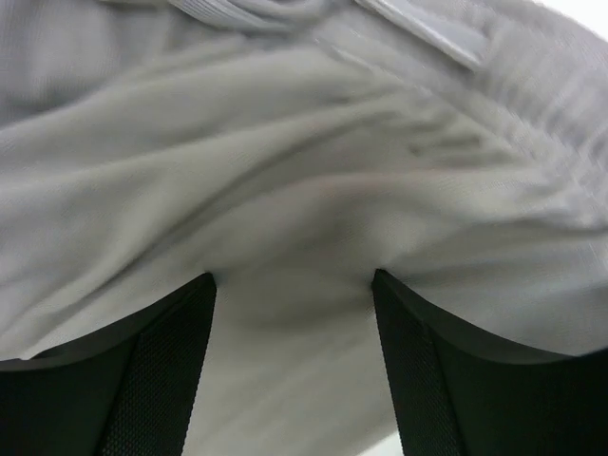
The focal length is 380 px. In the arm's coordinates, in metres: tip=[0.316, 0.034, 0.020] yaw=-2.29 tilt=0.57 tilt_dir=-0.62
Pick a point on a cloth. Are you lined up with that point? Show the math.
Cloth: pixel (176, 147)
Spot straight below the gripper: (293, 279)
Gap right in the image ≈ -0.042 m
Gap up in the image ≈ 0.052 m
Image right, in the arm's axes = (cos(yaw), sin(yaw)) = (cos(-2.29), sin(-2.29)) = (-0.659, -0.752)
Image up, in the arm's axes = (-sin(yaw), cos(yaw)) = (0.752, -0.659)
Move = gap right × image right + gap up × image up = -0.042 × (-0.659, -0.752) + 0.052 × (0.752, -0.659) = (0.067, -0.003) m
Goal = tip + move = (0.316, 0.034) + (0.067, -0.003) = (0.383, 0.031) m
Length of the move = √(0.067² + (-0.003)²) = 0.067 m
Lined up (within 0.02 m)? 0.067 ≥ 0.02, so no
